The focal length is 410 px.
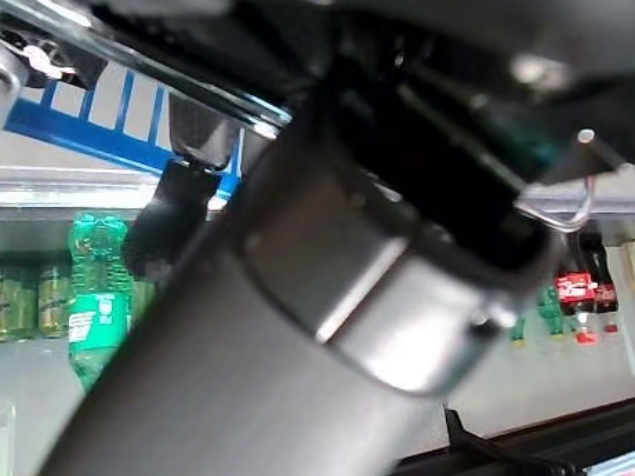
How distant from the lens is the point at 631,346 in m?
0.914

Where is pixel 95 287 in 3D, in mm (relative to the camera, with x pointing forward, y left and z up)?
(477, 239, -55)

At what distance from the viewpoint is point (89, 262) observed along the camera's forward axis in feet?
1.590

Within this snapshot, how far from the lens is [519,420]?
0.787 m

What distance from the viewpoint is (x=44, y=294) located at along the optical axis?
626 millimetres

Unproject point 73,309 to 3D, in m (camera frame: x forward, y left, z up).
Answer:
(0.475, 0.262, -0.079)

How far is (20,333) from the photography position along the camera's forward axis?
623 millimetres

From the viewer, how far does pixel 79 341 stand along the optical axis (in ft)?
1.533

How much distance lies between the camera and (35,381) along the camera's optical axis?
0.636 metres

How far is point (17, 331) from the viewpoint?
620 mm

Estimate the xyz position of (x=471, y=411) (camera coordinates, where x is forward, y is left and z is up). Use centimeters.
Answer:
(77.3, -30.5, -34.6)

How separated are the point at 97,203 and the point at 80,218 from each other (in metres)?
0.030

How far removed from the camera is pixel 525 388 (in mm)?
814
